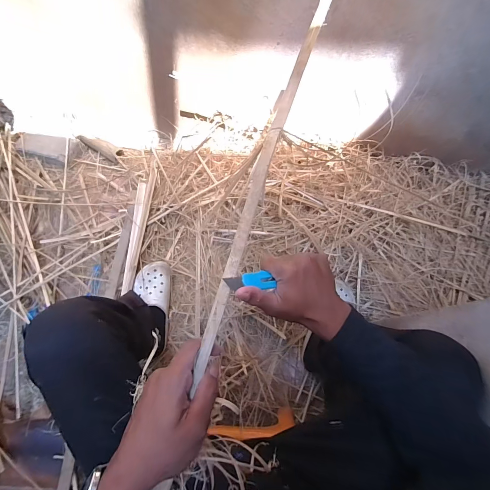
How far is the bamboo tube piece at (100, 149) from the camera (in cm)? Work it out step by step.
Opposite edges: (76, 137), (119, 161)
Physical size ~ 18.4 cm
Size in the image = sqrt((119 - 76)**2 + (161 - 137)**2) = 49 px
Focal length ~ 280 px
Distance = focal length * physical size / size in the image = 280 * 18.4 / 49 = 105.1 cm
